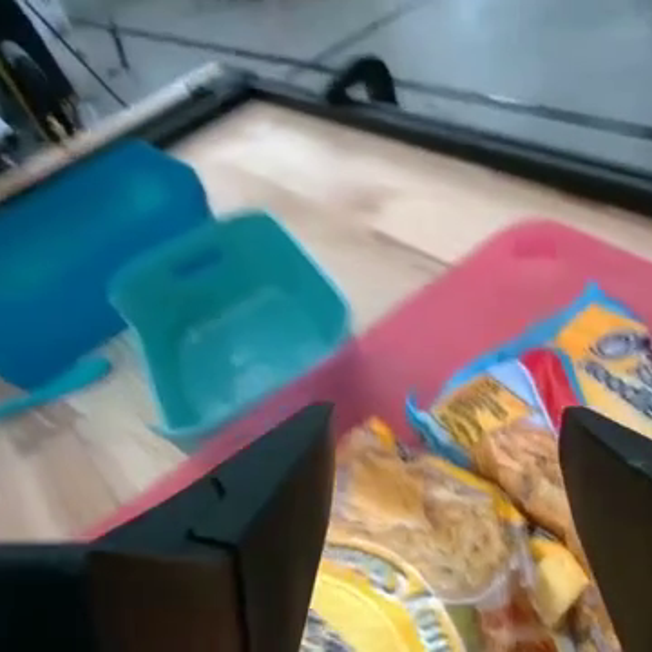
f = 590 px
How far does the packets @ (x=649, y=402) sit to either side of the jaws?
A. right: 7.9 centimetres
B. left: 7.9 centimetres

A. right: 7.9 centimetres

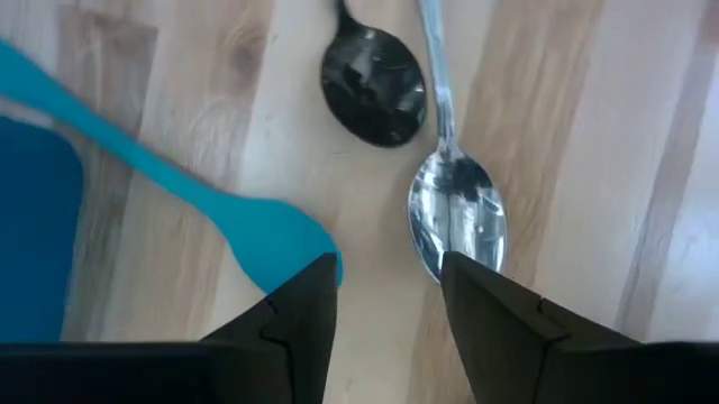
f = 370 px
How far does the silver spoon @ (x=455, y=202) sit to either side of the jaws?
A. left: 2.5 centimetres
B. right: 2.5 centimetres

B. right: 2.5 centimetres

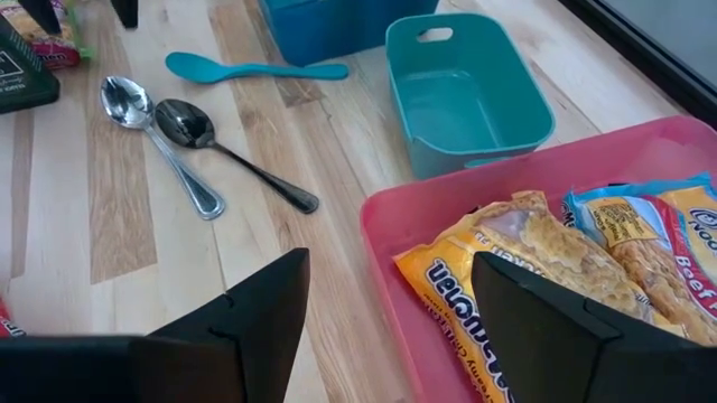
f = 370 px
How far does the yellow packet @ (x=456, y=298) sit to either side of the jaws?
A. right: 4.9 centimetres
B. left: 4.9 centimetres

A. right: 4.9 centimetres

